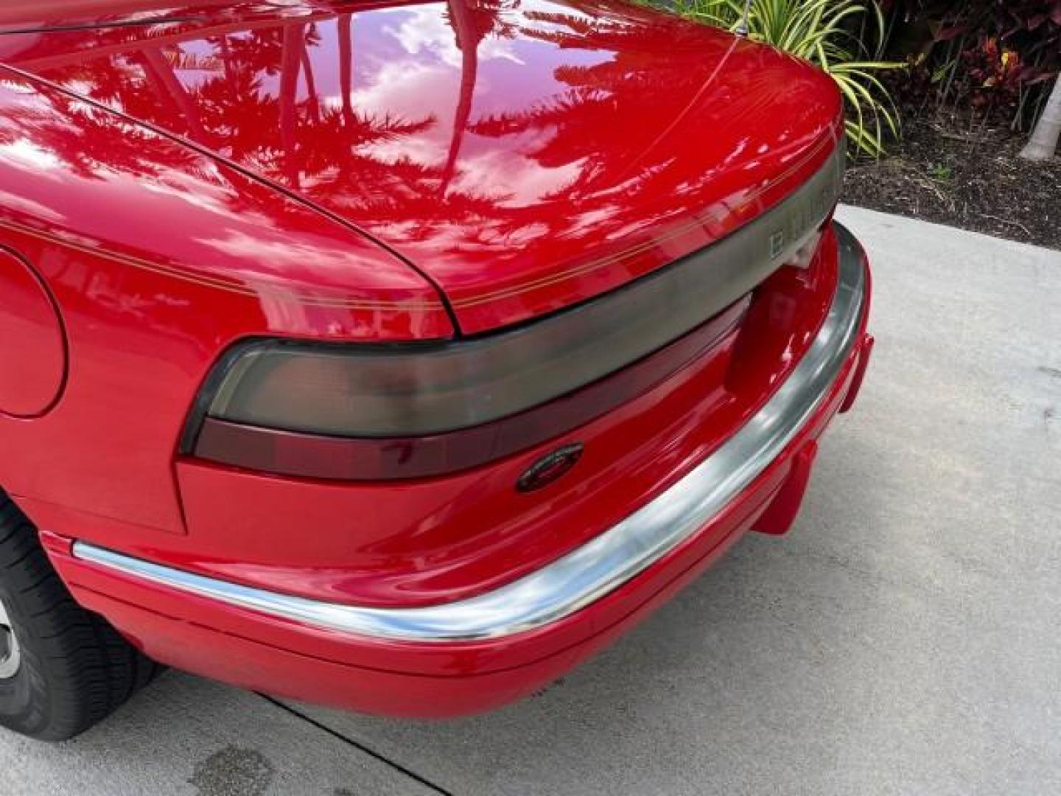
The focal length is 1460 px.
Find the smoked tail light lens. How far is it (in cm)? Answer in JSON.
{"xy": [489, 371], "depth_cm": 216.5}
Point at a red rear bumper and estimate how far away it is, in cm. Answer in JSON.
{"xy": [517, 619], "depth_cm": 225.8}
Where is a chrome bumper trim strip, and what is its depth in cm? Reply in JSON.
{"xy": [604, 547], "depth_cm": 238.4}
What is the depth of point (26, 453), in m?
2.352
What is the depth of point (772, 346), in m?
2.911
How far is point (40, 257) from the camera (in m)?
2.194
